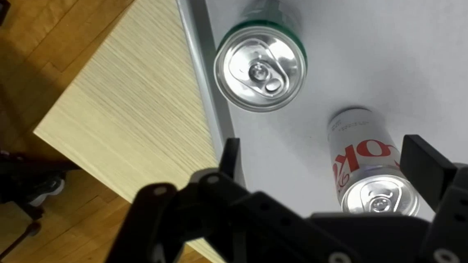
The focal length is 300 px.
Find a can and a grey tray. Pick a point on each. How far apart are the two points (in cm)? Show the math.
Can: at (261, 65), depth ~ 17.0 cm
Grey tray: at (412, 36), depth ~ 25.7 cm
Difference in the image plane ~ 13.4 cm
Depth difference = 25.7 - 17.0 = 8.7 cm
Distance = sqrt(difference in the image plane**2 + depth difference**2) = sqrt(13.4**2 + 8.7**2) = 16.0 cm
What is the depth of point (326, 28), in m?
0.260
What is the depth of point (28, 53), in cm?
116.1
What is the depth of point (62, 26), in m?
1.091
